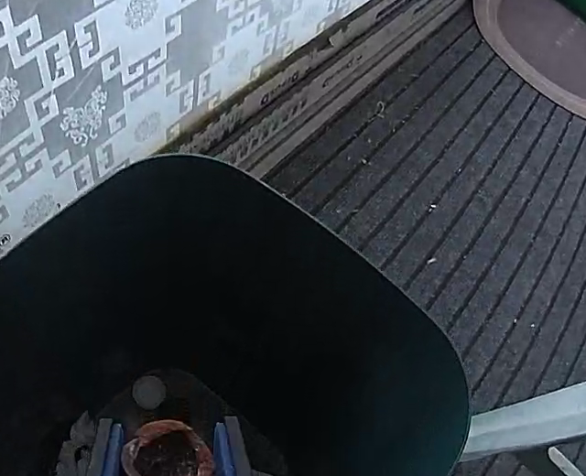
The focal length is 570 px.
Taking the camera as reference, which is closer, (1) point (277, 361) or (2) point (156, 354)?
(1) point (277, 361)

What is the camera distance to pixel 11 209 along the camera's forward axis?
13.40 inches

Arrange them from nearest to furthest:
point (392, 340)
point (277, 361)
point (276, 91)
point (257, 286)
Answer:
point (392, 340)
point (257, 286)
point (277, 361)
point (276, 91)

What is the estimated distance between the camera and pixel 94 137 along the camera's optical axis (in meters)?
0.374

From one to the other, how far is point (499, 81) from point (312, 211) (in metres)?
0.437

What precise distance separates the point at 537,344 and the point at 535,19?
68.3 cm

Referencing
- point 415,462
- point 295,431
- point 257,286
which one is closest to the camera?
point 415,462

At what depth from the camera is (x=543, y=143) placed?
2.591ft

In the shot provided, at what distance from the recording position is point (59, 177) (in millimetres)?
367

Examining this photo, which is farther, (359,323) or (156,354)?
(156,354)

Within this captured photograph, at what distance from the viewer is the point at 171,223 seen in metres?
0.317

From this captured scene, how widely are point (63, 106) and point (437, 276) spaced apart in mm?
451

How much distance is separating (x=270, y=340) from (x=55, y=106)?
0.679 ft

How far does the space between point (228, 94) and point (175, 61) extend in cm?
11.1

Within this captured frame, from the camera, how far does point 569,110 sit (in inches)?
33.51

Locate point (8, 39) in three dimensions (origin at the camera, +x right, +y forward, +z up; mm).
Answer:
(-140, 250, 106)

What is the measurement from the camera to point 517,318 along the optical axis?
0.625 m

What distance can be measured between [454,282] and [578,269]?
204 mm

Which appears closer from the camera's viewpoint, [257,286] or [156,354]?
[257,286]

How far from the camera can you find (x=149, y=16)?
0.338 meters

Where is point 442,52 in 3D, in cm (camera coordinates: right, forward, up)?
(24.8, 84.3, 29.3)

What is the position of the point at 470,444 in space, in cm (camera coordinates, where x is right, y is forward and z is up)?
(11.7, 32.6, -12.4)

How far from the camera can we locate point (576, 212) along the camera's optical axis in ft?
2.406
